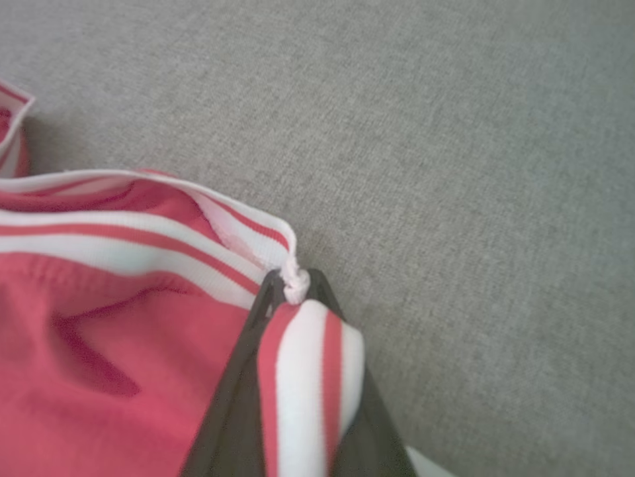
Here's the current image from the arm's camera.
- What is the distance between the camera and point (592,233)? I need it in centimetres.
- 12.0 centimetres.
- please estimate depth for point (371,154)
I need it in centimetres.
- 12.6 centimetres.
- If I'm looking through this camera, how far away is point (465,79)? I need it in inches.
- 5.7 inches.
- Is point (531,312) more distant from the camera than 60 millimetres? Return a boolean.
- True
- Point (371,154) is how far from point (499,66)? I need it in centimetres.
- 7.8 centimetres.
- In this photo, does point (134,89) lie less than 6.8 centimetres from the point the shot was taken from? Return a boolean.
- False
